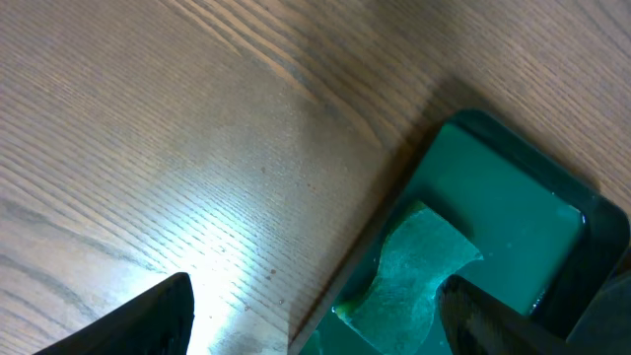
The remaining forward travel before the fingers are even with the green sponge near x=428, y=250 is 13.3cm.
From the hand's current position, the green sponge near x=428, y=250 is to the right.
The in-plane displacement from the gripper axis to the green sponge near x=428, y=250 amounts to 8.8cm to the right and 9.2cm down.
